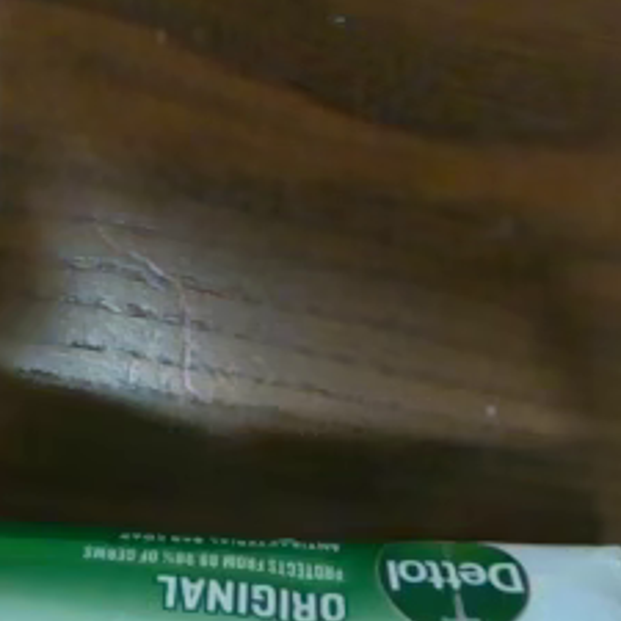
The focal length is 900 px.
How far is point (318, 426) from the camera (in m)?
0.111
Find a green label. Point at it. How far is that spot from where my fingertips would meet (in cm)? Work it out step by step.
Where the fingertips would meet: at (268, 592), depth ≈ 9.5 cm
Green label: at (454, 583), depth ≈ 9.6 cm
Ahead = object depth - fingertip depth = 9.6 - 9.5 = 0.1 cm
Right of the fingertips ≈ 2.0 cm
Down from the fingertips ≈ 0.0 cm
Total distance = √(ahead² + right² + down²) = √(0.1² + 2.0² + 0.0²) = 2.0 cm
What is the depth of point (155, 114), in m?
0.098
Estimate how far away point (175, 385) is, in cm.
10.8
